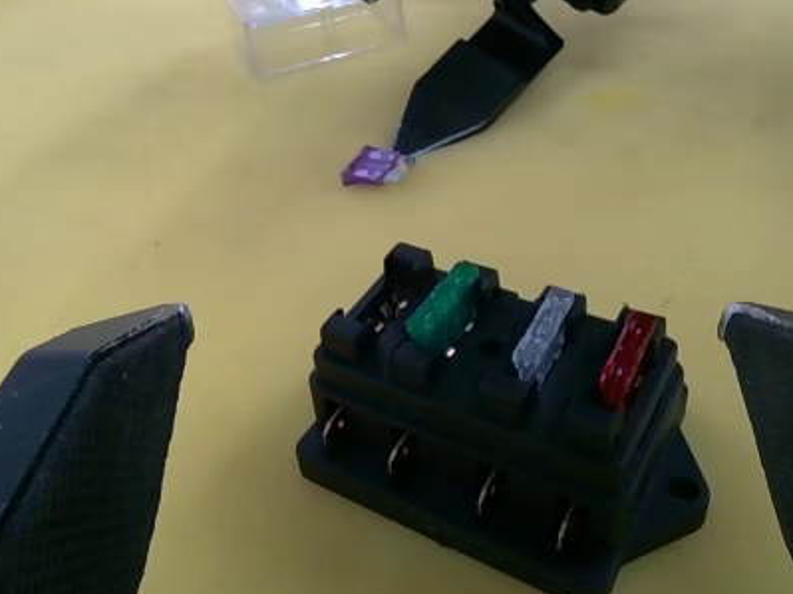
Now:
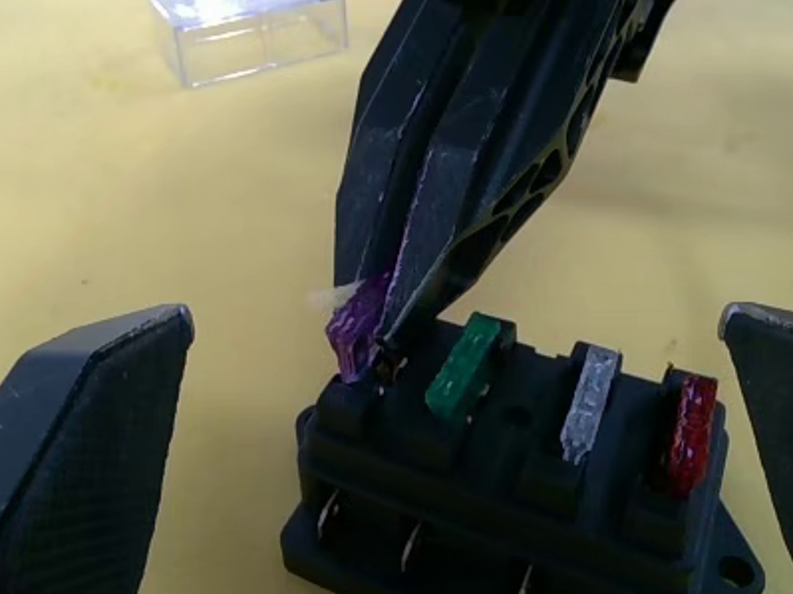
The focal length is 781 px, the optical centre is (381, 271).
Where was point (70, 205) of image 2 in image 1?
[150, 180]
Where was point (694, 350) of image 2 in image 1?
[687, 309]
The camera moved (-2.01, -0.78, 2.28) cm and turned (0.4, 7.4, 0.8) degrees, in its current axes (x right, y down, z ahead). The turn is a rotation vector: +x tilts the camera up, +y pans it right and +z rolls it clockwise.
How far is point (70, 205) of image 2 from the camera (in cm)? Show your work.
Match in image 1: (150, 180)
Lens distortion: small
Corrected for the turn = (150, 180) rotated by (-0.4, -7.4, -0.8) degrees = (34, 185)
Disparity in x = 34 - 70 = -36 px
Pixels from centre = 34 - 381 = -347 px
Depth = (focal length * move right - pixels from centre * move ahead) / disparity = (781 * (-2.01) - (-347) * 2.28) / (-36) = (-1569.81 - (-791.16)) / (-36) = -778.65 / (-36) = 21.6 cm
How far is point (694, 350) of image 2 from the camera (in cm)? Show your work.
Match in image 1: (687, 309)
Lens distortion: small
Corrected for the turn = (687, 309) rotated by (-0.4, -7.4, -0.8) degrees = (576, 309)
Disparity in x = 576 - 694 = -118 px
Pixels from centre = 576 - 381 = 195 px
Depth = (focal length * move right - pixels from centre * move ahead) / disparity = (781 * (-2.01) - 195 * 2.28) / (-118) = (-1569.81 - 444.6) / (-118) = -2014.41 / (-118) = 17.1 cm
